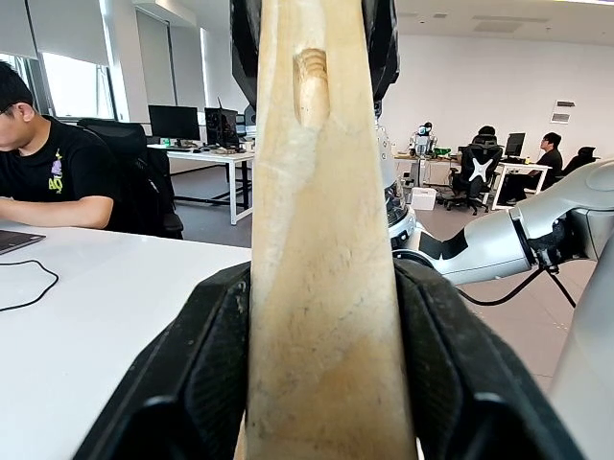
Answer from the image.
**Compared with the spot at 16,218, is the spot at 277,290 farther from the camera? Yes or no?**
No

**Does the spot at 353,432 sit beyond the 30 mm mark from the camera? Yes or no?**
Yes

**distance from camera to the spot at 355,195 (millimeters)? Just the number.**
77

**Please tell me the depth of the spot at 316,292 as seen from the camera. (in millimeters) Just the number.**
70

